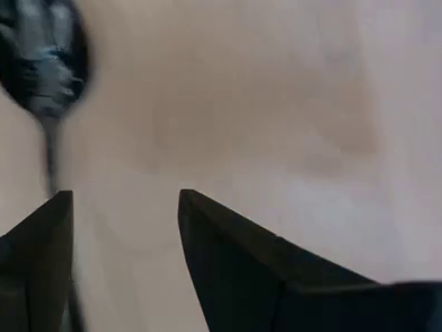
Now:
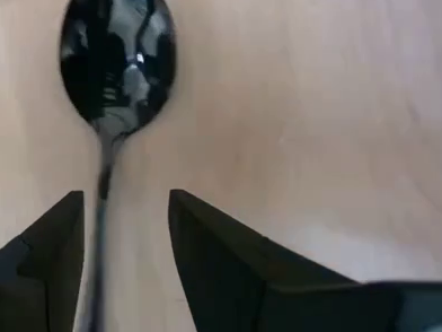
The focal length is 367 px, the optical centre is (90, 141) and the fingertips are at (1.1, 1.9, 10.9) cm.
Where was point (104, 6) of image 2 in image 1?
[11, 5]
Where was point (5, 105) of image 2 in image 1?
out of view
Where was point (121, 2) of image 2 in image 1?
out of view
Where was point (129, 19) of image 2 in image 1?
[37, 14]
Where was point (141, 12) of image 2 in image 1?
[48, 5]
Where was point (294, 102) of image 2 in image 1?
[197, 63]
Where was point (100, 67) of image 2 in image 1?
[23, 60]
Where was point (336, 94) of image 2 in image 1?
[230, 50]
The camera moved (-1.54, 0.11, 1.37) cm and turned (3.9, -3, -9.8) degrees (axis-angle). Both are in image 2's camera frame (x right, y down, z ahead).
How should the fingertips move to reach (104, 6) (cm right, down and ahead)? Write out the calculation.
Same point in image 1: (11, 5)
Lens distortion: small
With the camera's turn undone = (11, 5) rotated by (-3.9, 3, 9.8) degrees = (54, 24)
Parallax in x = 54 - 104 = -50 px
Pixels from centre = 54 - 90 = -36 px
Depth = (focal length · move right - pixels from centre · move ahead) / parallax = (367 · (-1.54) - (-36) · 1.37) / (-50) = (-565.18 - (-49.32)) / (-50) = -515.86 / (-50) = 10.3 cm
Right of the camera = (x - centre x) · depth / focal length = (104 - 90) · 10.3 / 367 = 0.4 cm
Down from the camera = (y - centre y) · depth / focal length = (6 - 141) · 10.3 / 367 = -3.8 cm
Offset = (right, down, depth) - fingertips = (0.4, -3.8, 10.3) - (1.1, 1.9, 10.9) = (-0.7, -5.7, -0.6) cm
If I closed now, would that point be between the fingertips? no
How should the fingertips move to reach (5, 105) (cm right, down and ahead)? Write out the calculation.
Same point in image 1: out of view, so can't triangulate
Depth ≈ 14.5 cm
Right of the camera = (x - centre x) · depth / focal length = (5 - 90) · 14.5 / 367 = -3.4 cm
Down from the camera = (y - centre y) · depth / focal length = (105 - 141) · 14.5 / 367 = -1.4 cm
Offset = (right, down, depth) - fingertips = (-3.4, -1.4, 14.5) - (1.1, 1.9, 10.9) = (-4.5, -3.3, 3.6) cm
If I closed now, would that point be between the fingertips? no
